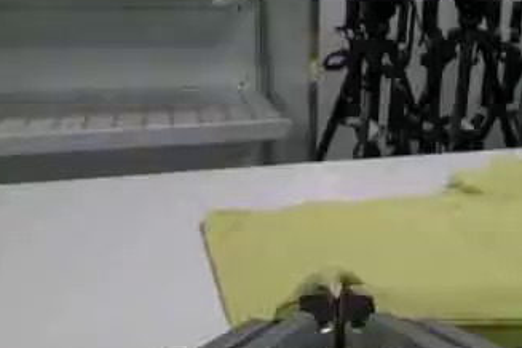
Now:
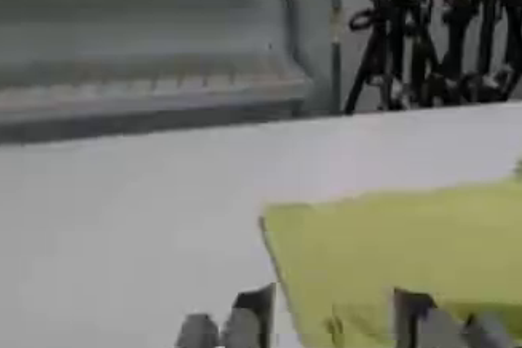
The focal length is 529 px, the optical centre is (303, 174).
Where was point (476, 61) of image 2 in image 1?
[453, 104]
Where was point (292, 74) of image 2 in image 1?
[265, 113]
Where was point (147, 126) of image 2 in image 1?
[108, 164]
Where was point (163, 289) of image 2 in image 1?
out of view
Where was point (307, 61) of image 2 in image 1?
[281, 100]
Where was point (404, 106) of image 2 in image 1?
[380, 147]
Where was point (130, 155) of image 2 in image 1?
[80, 203]
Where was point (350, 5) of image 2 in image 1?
[328, 44]
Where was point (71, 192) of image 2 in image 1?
[3, 249]
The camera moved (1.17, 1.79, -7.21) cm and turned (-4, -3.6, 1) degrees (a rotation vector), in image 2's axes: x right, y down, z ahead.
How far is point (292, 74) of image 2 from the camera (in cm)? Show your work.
Same point in image 1: (265, 113)
Lens distortion: small
With the camera's turn undone = (265, 113) rotated by (4, 3.6, -1) degrees = (297, 76)
Shift in x = 297 − 292 = 5 px, too small to triangulate
Estimated depth ≈ 120.3 cm
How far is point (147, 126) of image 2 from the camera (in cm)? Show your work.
Same point in image 1: (108, 164)
Lens distortion: small
With the camera's turn undone = (108, 164) rotated by (4, 3.6, -1) degrees = (144, 131)
Shift in y = 131 − 126 = 5 px, too small to triangulate
Estimated depth ≈ 146.7 cm
